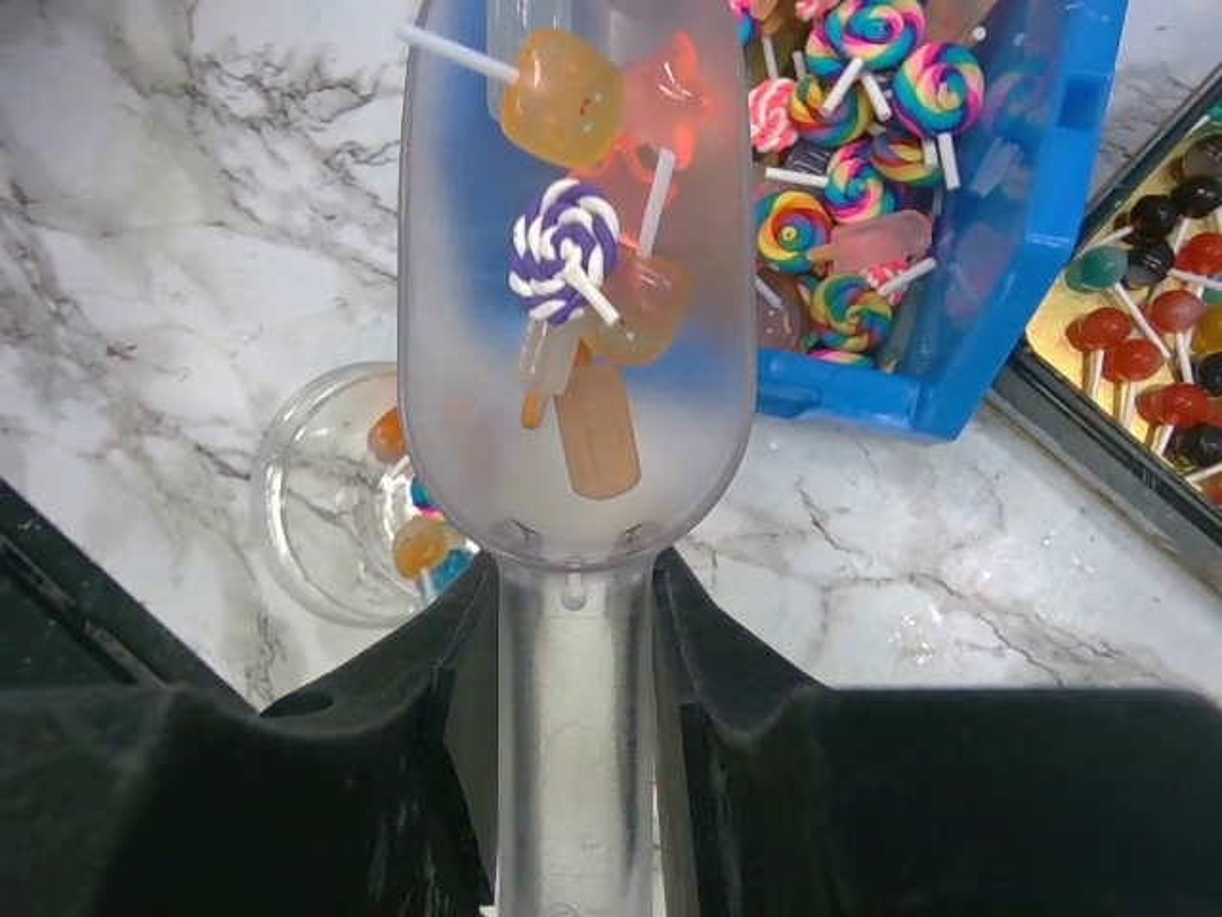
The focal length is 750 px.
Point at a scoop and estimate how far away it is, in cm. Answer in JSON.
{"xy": [575, 554], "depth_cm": 11.9}
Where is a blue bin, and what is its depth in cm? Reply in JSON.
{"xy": [1007, 230], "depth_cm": 16.7}
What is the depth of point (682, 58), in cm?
12.7
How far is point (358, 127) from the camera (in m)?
0.30
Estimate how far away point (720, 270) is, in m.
0.12
